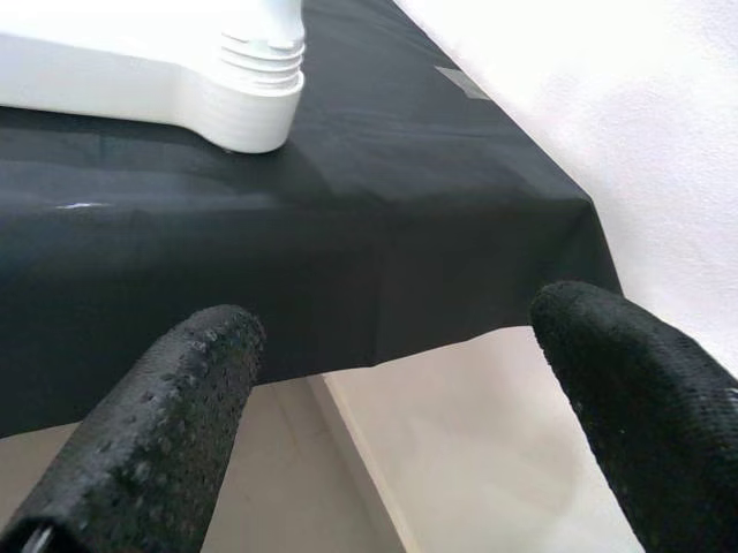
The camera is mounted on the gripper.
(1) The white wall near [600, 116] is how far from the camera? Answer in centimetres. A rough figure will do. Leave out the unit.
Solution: 42
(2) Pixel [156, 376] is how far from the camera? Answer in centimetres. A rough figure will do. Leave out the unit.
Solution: 7
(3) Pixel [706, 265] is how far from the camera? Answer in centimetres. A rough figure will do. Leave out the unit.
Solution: 37
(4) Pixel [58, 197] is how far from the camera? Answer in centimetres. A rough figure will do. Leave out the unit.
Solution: 21
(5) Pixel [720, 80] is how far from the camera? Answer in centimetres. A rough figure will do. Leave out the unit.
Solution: 35
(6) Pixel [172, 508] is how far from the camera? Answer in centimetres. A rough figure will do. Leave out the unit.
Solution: 6
